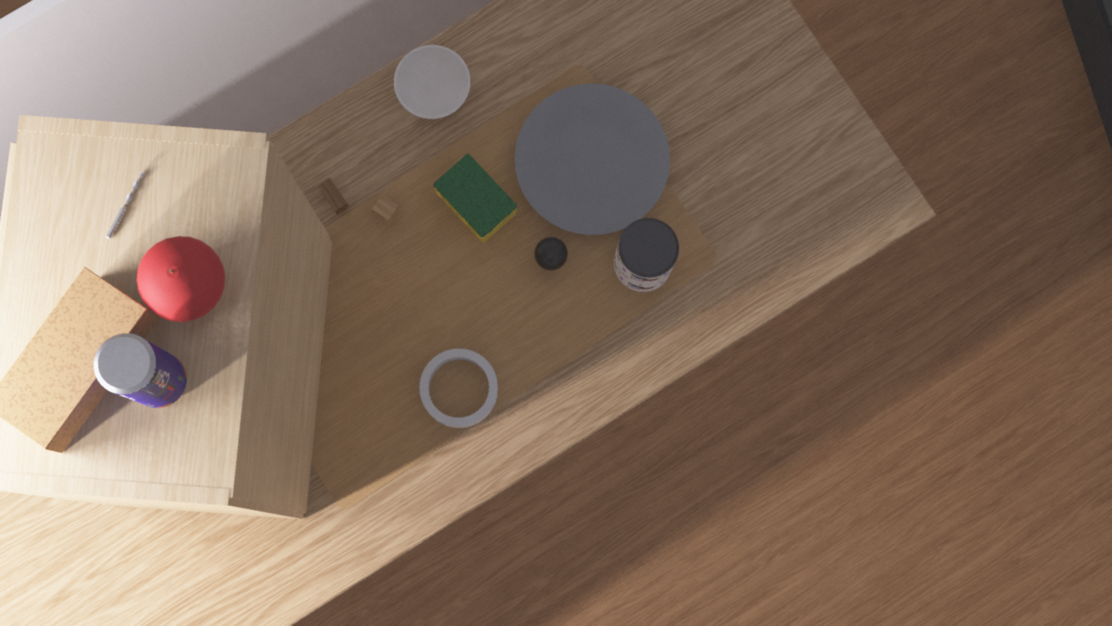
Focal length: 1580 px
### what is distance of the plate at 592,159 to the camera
2.04 m.

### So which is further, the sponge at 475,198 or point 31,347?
The sponge at 475,198.

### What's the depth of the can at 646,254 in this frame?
1.91 m.

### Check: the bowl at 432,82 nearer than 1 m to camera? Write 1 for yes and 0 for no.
0

